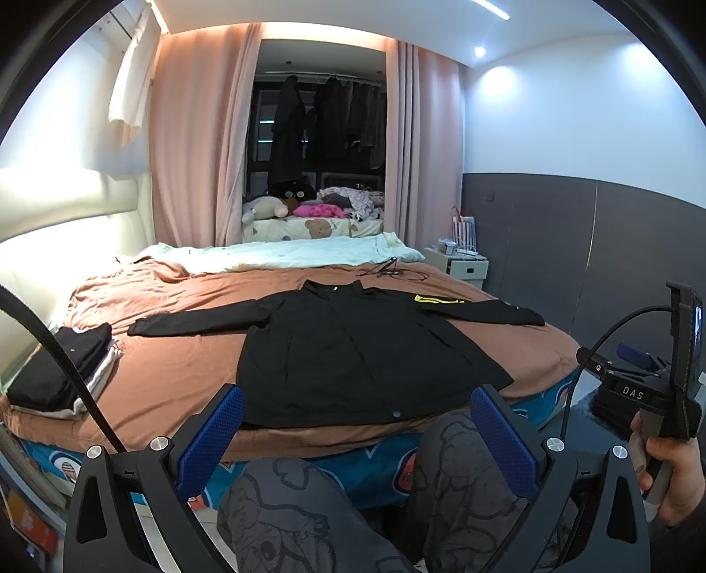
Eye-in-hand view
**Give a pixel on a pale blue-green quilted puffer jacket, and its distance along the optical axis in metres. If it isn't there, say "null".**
null

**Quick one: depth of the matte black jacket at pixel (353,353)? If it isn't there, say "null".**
0.58 m

